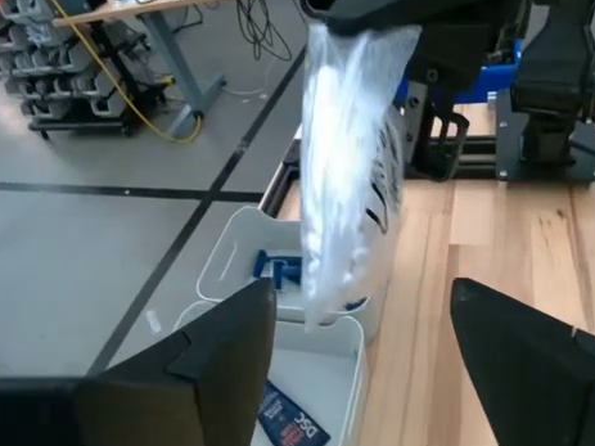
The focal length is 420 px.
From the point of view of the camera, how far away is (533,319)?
7.5 cm

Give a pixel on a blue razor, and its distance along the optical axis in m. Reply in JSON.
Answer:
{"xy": [278, 265], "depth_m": 0.527}

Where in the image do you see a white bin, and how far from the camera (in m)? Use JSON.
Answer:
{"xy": [229, 255], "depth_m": 0.510}

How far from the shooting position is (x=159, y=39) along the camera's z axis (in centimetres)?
243.1

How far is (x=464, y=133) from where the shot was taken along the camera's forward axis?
0.700ft

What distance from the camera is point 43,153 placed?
2.964 metres

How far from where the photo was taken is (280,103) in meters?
2.561

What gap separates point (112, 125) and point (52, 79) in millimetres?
424

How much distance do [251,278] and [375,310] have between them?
185 millimetres

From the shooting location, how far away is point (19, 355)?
1.732m

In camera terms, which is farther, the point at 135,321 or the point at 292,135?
the point at 292,135

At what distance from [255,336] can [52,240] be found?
2469 millimetres

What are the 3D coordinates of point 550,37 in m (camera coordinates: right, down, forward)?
(0.263, -0.193, 0.412)

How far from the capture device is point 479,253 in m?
0.472

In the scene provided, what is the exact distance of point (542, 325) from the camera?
72 millimetres

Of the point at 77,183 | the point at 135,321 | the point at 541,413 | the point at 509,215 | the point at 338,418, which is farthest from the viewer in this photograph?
the point at 77,183

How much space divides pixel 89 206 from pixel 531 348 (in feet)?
8.436

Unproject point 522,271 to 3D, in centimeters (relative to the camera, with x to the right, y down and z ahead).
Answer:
(24.9, 5.4, 44.0)

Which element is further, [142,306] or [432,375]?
[142,306]
